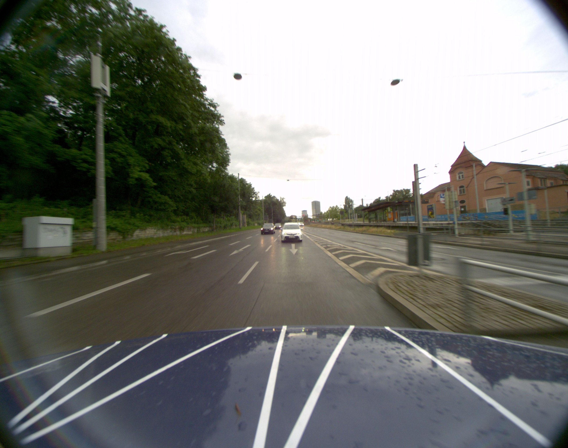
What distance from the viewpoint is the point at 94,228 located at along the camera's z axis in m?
11.3

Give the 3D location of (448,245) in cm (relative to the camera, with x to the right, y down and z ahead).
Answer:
(1025, 121, 1255)

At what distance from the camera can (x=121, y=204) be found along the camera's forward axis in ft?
70.7

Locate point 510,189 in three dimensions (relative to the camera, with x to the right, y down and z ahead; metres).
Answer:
(46.30, -7.64, 40.98)

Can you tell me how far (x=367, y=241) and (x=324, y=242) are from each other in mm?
3250

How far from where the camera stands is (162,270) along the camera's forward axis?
7611 mm

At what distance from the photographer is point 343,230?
3211cm

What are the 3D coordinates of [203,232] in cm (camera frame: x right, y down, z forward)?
(-1127, 90, 2739)

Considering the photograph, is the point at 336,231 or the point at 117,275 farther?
the point at 336,231

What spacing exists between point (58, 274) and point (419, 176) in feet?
82.0

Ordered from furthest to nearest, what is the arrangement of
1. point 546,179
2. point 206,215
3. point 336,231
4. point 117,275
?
1. point 546,179
2. point 206,215
3. point 336,231
4. point 117,275

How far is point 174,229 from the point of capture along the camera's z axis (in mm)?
21069

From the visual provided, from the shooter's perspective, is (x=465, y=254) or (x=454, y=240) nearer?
(x=465, y=254)

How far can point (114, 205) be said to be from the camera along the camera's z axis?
2075 cm

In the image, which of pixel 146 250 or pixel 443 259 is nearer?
pixel 443 259

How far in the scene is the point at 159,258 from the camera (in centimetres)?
1045

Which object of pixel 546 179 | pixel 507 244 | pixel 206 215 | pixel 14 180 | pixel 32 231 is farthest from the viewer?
pixel 546 179

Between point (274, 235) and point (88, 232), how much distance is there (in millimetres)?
17872

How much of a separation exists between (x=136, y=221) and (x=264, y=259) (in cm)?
1352

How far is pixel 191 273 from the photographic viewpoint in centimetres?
716

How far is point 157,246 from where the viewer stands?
14.8 metres

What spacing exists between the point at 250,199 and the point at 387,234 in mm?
51560

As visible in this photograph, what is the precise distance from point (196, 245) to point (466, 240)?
1972 centimetres
